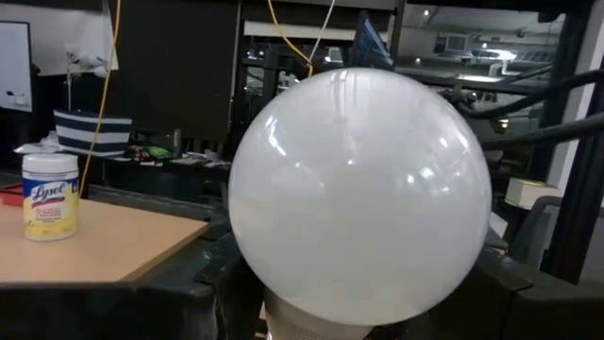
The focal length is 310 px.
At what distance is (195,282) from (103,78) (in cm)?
398.9

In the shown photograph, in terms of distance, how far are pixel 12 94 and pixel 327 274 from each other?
168.25 inches

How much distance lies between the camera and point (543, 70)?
3172mm

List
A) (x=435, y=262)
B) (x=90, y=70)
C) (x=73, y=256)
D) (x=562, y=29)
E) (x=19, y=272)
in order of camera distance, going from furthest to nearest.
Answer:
(x=90, y=70) > (x=562, y=29) > (x=73, y=256) > (x=19, y=272) > (x=435, y=262)

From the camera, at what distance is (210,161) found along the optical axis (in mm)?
2093

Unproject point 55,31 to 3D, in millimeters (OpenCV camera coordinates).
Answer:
(-2635, -1491, 3189)

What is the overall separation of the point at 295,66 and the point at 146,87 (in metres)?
2.804

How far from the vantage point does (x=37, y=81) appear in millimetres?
3120

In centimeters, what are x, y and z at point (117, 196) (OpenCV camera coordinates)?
(-191.5, 24.5, 309.8)

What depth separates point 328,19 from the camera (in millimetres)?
2929

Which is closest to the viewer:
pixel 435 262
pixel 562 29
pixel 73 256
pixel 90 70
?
pixel 435 262

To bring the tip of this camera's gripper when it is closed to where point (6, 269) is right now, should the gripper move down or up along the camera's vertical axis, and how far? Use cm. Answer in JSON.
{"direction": "down", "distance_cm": 17.9}

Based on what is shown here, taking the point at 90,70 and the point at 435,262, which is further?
the point at 90,70

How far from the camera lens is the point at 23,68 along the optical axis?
3.009 m

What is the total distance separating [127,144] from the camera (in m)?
2.131

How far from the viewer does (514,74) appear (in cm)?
320.8

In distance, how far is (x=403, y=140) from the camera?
0.070 metres

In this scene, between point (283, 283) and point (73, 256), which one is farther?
point (73, 256)

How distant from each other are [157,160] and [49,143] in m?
0.725

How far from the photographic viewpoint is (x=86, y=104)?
3312 millimetres

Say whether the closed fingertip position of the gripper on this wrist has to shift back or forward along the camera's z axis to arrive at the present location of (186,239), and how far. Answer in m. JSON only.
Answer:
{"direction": "forward", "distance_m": 0.799}

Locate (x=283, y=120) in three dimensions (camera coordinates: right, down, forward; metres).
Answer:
(-0.005, -0.013, 0.074)

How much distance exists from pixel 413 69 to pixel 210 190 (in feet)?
8.214

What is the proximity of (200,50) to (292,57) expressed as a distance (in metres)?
2.504

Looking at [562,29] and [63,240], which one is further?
[562,29]

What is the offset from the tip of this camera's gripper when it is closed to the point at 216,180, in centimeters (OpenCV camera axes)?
(-56.9, 3.1, 182.3)

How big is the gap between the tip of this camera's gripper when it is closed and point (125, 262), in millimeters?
775
